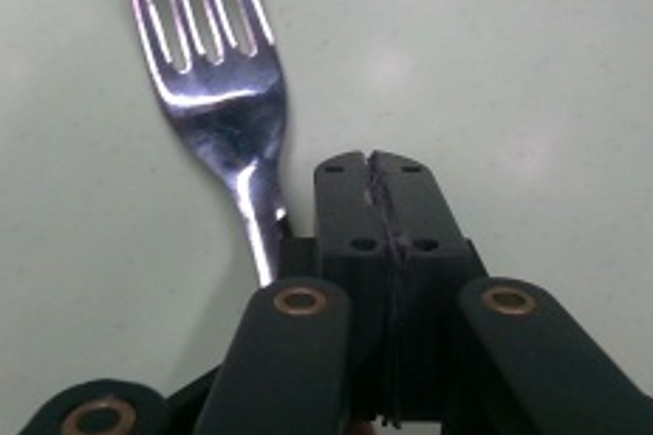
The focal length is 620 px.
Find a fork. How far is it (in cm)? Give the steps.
Position in the image: (210, 60)
Edges: (158, 97), (278, 64)
Span in pixels = √((278 - 158)² + (97 - 64)²) = 124 px
Real span ≈ 2.3 cm
Depth = focal length × real span / span in pixels = 620 × 2.3 / 124 = 11.5 cm
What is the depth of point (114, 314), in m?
0.105
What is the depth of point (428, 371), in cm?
8.0
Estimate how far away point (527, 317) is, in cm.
7.2
